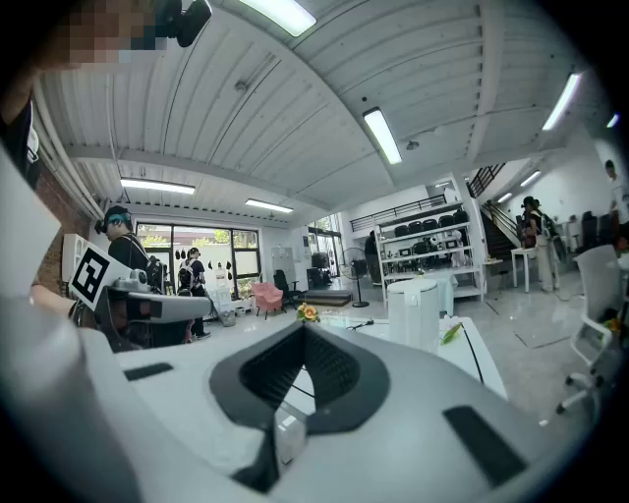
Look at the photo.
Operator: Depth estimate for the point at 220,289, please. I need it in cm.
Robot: About 322.7 centimeters
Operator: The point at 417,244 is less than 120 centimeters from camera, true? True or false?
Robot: False
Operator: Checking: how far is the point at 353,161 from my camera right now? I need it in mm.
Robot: About 2382 millimeters
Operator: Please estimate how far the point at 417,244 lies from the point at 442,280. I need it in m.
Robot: About 1.160 meters
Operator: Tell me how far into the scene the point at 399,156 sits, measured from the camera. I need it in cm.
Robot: About 176.2 centimeters
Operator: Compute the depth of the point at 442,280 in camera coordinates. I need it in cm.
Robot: About 160.2 centimeters
